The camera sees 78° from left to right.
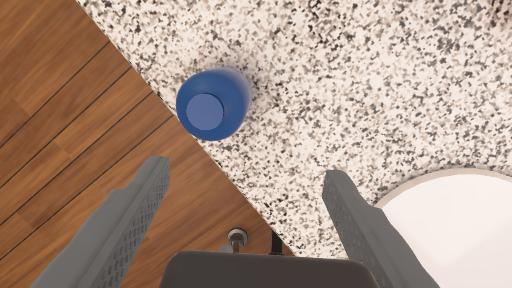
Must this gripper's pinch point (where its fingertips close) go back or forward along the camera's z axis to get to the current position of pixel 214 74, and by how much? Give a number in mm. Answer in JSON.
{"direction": "forward", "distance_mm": 133}

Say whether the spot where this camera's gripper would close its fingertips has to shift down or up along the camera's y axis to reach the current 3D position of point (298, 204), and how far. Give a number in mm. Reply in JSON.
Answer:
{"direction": "down", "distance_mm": 65}

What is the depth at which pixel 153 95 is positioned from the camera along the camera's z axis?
135.8 cm

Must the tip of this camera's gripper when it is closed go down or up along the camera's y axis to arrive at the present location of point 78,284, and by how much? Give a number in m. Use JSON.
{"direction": "down", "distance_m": 0.018}

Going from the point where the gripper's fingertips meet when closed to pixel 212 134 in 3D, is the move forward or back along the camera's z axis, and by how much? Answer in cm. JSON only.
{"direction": "forward", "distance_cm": 14.1}

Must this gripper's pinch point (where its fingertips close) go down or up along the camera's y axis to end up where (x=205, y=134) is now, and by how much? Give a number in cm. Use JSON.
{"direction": "up", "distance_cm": 2.7}

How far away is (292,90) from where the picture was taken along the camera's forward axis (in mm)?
393

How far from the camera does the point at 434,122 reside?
0.393m

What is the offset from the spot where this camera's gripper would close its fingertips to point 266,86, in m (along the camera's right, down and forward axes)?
(0.017, -0.089, 0.226)

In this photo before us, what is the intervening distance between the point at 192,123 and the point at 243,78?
102mm

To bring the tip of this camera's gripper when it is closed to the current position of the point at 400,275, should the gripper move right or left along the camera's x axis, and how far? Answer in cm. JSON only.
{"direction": "right", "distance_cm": 4.7}

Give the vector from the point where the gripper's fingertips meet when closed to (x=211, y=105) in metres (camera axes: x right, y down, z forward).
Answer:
(-0.036, -0.052, 0.121)

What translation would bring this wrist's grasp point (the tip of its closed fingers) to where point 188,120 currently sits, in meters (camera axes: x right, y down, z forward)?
(-0.060, -0.040, 0.137)

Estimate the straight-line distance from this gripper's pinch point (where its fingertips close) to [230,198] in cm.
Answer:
133.2

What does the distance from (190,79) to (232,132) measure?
64mm

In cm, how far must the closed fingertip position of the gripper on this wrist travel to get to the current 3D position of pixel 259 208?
28.5

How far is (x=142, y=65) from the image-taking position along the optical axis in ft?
1.302

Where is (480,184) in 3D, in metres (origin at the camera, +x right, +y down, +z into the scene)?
(0.279, 0.050, 0.395)

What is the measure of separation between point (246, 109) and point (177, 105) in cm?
6.9

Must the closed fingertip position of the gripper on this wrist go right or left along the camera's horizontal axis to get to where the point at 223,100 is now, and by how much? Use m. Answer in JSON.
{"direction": "left", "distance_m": 0.026}
